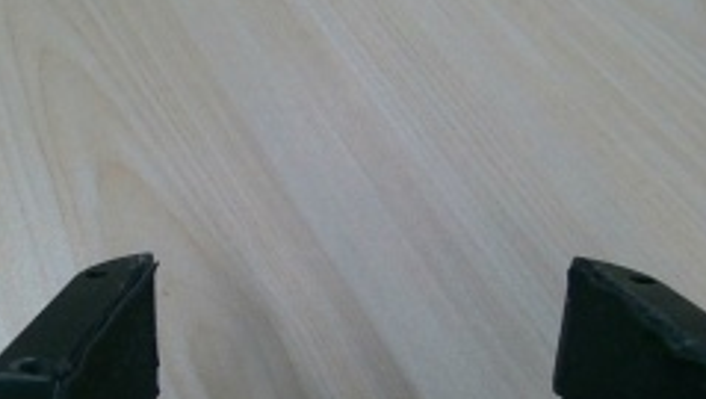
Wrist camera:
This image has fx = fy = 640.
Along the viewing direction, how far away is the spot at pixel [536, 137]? Approximately 0.173 metres.
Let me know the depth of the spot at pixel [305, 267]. Depth: 0.151 metres.
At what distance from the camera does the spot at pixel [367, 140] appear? The spot at pixel [367, 140] sits about 0.169 metres away.
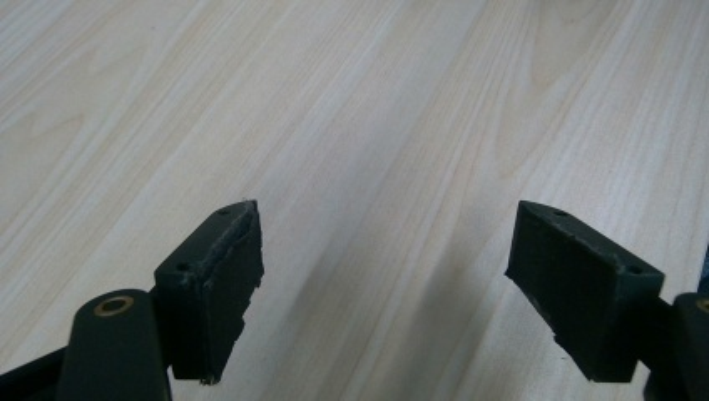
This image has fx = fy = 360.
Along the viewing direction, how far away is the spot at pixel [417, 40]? Approximately 0.160 metres.
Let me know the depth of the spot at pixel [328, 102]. Depth: 0.151 metres.
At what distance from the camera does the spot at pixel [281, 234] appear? The spot at pixel [281, 234] sits about 0.133 metres away.
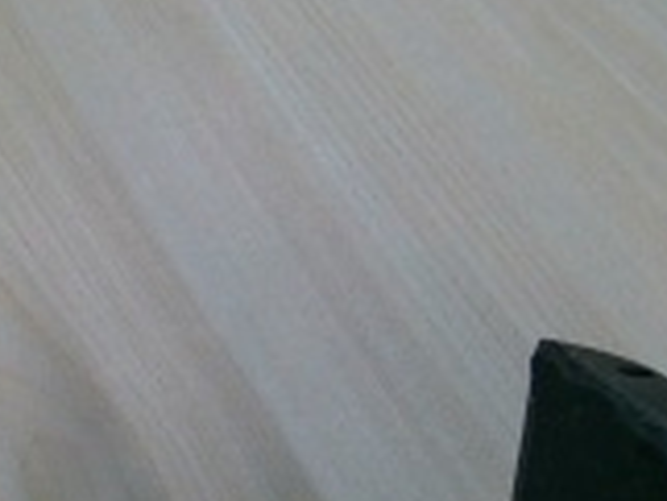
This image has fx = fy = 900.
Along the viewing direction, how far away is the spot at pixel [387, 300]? Approximately 0.157 metres.
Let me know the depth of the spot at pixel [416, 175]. Depth: 0.169 metres.
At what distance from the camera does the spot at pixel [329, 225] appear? The spot at pixel [329, 225] sits about 0.162 metres away.
